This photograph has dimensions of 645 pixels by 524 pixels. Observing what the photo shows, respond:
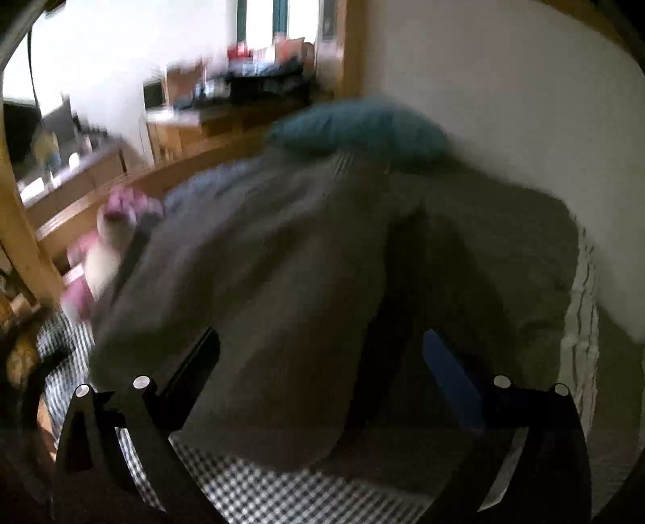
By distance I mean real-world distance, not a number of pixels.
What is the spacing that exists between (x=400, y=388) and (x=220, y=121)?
0.769 m

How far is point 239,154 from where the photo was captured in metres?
0.617

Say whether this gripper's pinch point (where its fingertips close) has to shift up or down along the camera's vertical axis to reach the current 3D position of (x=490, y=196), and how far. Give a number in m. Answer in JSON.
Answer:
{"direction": "up", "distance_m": 0.193}

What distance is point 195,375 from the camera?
77 millimetres

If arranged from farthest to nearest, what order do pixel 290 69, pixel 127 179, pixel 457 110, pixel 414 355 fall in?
1. pixel 290 69
2. pixel 457 110
3. pixel 127 179
4. pixel 414 355

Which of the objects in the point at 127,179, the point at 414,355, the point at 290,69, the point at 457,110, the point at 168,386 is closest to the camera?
the point at 168,386

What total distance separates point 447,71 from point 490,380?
0.843 metres

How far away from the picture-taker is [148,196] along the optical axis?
0.486 meters

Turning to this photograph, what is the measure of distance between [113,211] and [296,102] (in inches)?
26.42

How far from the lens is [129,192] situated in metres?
0.418

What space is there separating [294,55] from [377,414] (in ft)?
4.133

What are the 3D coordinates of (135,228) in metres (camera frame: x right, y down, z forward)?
(-0.336, -0.062, 0.352)

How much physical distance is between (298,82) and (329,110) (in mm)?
357

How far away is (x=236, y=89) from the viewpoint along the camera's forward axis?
24.92 inches

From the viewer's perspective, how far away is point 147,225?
35.7 cm

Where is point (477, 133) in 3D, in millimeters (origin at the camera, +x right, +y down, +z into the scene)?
(471, -394, 573)

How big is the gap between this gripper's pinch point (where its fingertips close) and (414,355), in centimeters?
11.0

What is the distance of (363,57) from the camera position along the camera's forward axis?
2.251 ft

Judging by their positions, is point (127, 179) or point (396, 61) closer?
point (127, 179)

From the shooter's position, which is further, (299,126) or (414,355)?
(299,126)

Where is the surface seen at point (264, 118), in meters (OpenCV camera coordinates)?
(-0.189, -0.468, 0.697)

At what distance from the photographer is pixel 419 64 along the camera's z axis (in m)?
0.571

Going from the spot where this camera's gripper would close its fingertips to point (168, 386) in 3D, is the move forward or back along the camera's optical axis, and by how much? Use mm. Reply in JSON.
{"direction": "back", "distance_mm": 68}

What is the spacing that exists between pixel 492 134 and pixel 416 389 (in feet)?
2.437

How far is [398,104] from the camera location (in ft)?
2.346

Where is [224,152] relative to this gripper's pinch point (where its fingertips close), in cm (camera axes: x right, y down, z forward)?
(-26.4, -33.3, 45.5)
